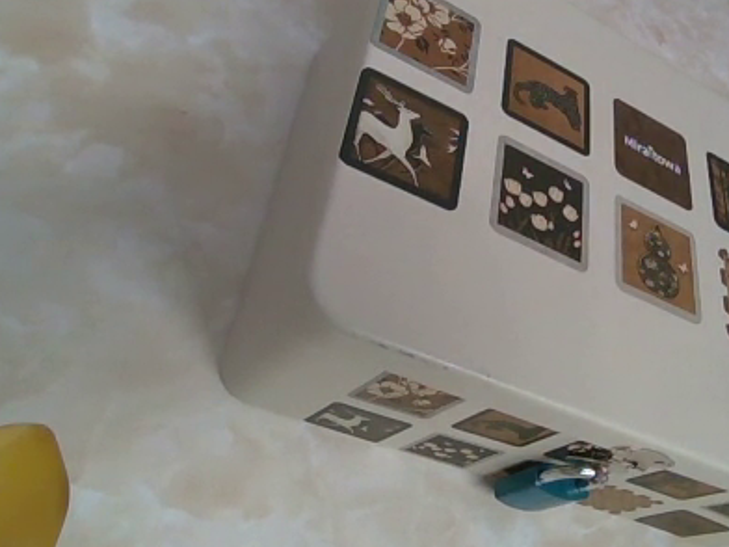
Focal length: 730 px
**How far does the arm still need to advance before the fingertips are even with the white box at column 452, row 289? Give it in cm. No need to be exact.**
About 10 centimetres, forward only.

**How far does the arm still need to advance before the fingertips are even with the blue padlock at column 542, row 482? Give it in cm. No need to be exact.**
About 11 centimetres, forward only.

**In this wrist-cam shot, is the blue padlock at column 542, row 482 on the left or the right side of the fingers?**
Pretty sure it's right.

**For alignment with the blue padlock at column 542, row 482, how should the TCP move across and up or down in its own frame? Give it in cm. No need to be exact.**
It's 4 centimetres to the right and 13 centimetres down.

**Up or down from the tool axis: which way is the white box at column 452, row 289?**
For pointing at the white box at column 452, row 289, the required vertical shift in the gripper's frame is down.

